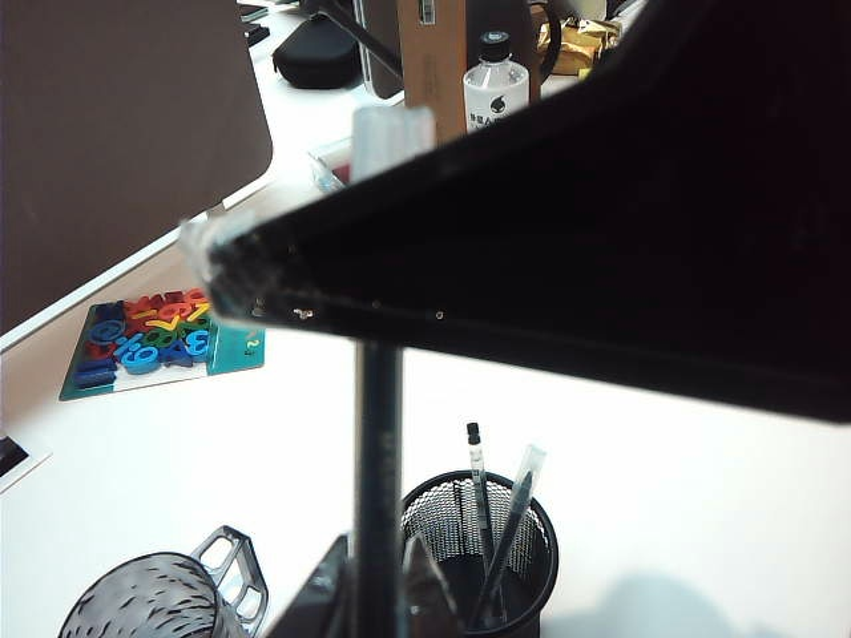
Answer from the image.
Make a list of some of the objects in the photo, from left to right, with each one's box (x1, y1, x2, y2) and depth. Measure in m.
1. clear glass mug: [59, 526, 269, 638], 0.343 m
2. colorful letter magnet set: [60, 288, 265, 400], 0.571 m
3. black case: [273, 15, 360, 89], 0.988 m
4. brown cardboard box: [398, 0, 467, 144], 0.669 m
5. black mesh pen holder: [402, 471, 558, 638], 0.359 m
6. clear bottle: [463, 31, 529, 132], 0.606 m
7. clear plastic pen: [467, 423, 505, 621], 0.337 m
8. gold foil package: [537, 17, 621, 76], 0.974 m

